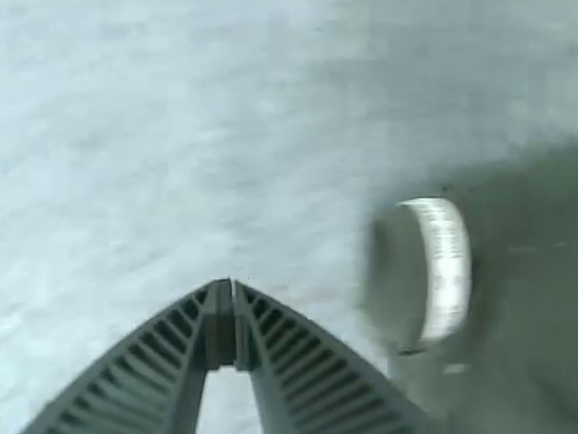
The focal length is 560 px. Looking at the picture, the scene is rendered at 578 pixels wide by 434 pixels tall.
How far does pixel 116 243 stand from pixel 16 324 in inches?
2.46

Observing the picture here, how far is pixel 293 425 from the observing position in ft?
0.29

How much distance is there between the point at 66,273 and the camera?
262 millimetres

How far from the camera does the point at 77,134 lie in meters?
0.26

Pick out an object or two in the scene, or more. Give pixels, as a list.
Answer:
- collar (430, 272)

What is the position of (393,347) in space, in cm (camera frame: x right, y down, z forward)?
(4.5, 5.6, 24.7)

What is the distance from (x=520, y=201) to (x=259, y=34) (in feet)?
0.44

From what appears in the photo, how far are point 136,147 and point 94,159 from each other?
2.1 cm

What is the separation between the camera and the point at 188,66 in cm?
25.4

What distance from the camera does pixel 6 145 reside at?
26.2cm

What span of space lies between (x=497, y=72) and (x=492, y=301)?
0.10 m

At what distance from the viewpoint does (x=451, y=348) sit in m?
0.24

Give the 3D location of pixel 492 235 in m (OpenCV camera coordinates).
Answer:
(0.085, 0.007, 0.239)

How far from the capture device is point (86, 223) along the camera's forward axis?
260 mm

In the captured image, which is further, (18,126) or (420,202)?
(18,126)

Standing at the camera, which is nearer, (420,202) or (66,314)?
(420,202)

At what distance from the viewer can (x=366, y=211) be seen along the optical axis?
249mm
